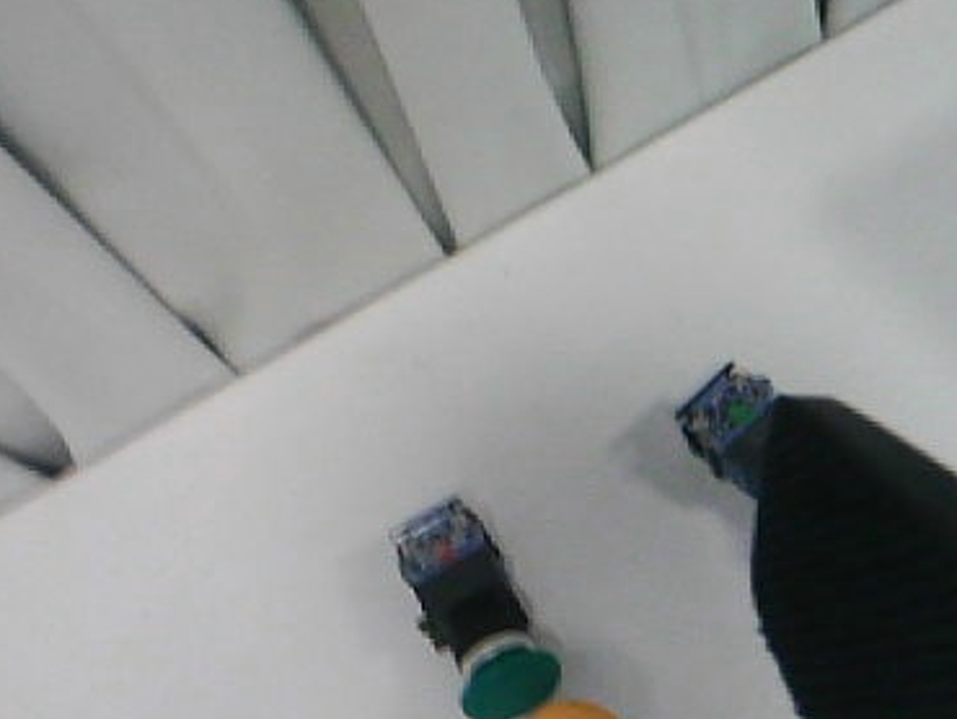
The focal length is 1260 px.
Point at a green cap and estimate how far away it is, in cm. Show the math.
Pixel: (516, 684)
Edge pixels: (460, 701), (561, 667)
Apparent size = √((561 - 460)² + (701 - 667)²) = 107 px
Real size ≈ 3.8 cm
Distance from the camera = focal length × real size / apparent size = 1260 × 3.8 / 107 = 44.7 cm
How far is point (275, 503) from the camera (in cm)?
56.2
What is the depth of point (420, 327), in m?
0.596
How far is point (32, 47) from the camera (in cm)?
40.7
